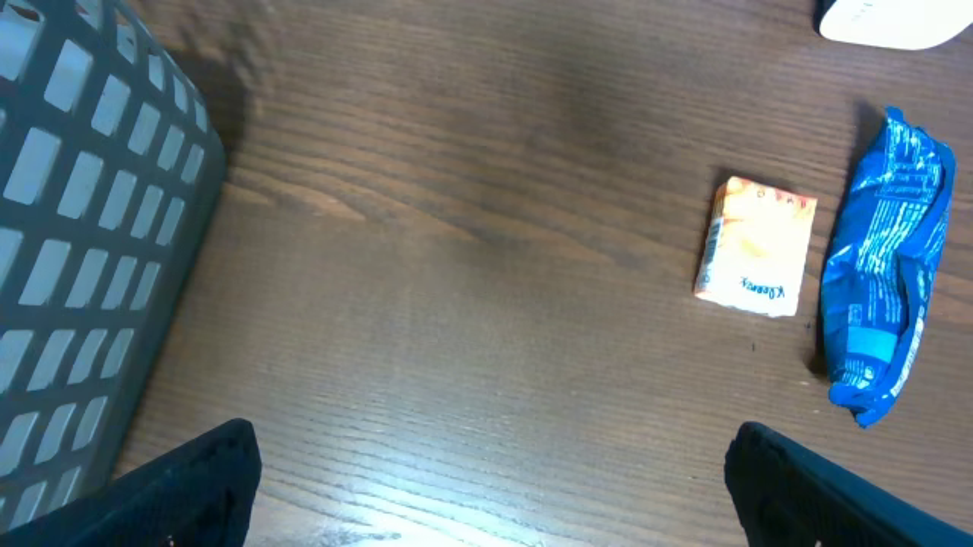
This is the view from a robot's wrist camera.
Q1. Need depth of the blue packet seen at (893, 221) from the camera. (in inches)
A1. 11.8 in

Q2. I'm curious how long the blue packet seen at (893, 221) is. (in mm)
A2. 174 mm

